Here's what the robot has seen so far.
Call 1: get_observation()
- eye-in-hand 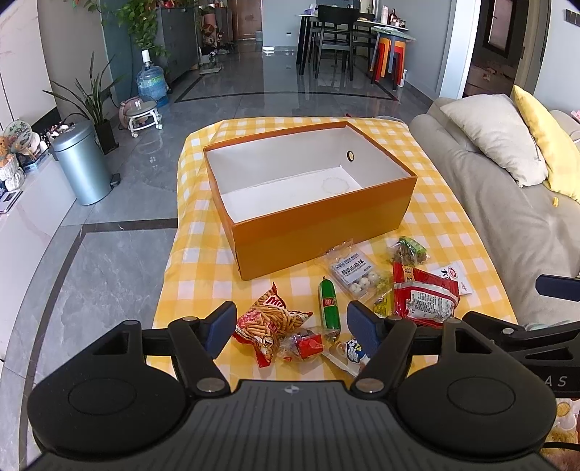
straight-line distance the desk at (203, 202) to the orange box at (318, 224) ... 9.9 inches
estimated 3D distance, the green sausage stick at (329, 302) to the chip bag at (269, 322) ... 3.6 inches
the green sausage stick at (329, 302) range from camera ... 13.8 inches
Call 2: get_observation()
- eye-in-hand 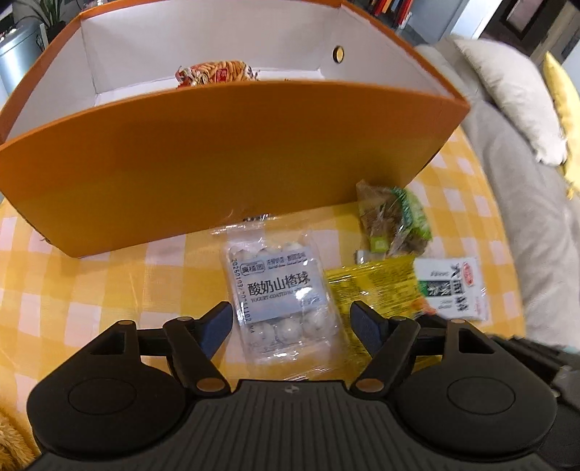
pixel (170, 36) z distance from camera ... 7.9 inches
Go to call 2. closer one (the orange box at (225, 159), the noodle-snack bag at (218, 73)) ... the orange box
